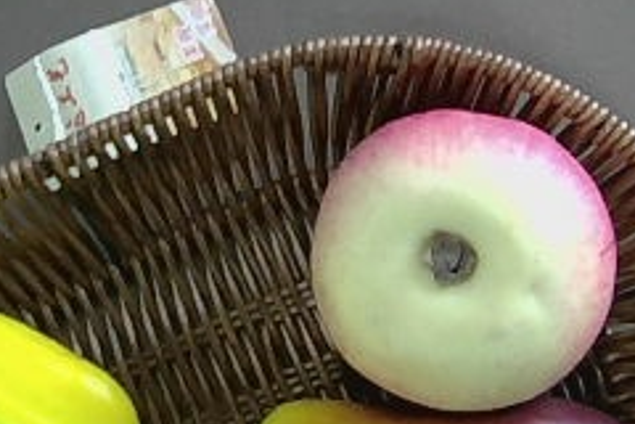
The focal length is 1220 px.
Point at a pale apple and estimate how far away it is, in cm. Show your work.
Location: (461, 239)
Endpoints: (310, 259), (615, 259)
Size in the image = 615 - 310 = 305 px
Real size ≈ 7.9 cm
Depth = focal length × real size / size in the image = 1220 × 7.9 / 305 = 31.6 cm
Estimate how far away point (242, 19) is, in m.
0.40
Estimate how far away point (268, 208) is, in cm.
38.1
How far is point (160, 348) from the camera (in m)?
0.38
